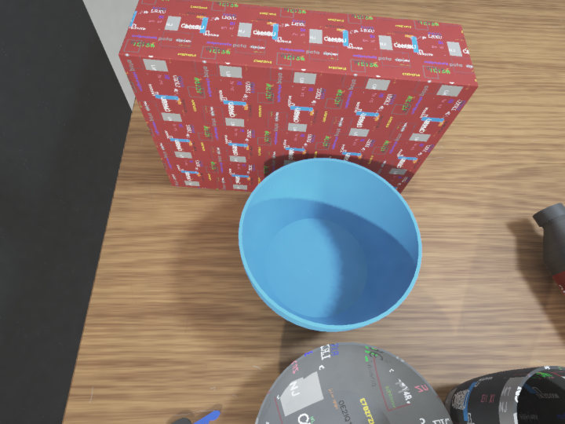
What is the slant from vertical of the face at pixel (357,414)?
90°
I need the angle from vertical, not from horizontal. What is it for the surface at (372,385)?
51°
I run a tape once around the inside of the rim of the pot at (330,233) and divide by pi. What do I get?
14.9 cm
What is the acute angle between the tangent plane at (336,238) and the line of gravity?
90°
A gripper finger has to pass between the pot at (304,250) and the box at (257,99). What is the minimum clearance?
0.7 cm
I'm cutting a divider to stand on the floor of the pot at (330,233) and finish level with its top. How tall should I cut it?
8.2 cm
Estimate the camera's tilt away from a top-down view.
27°
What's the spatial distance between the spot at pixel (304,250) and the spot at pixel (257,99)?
16.8 cm
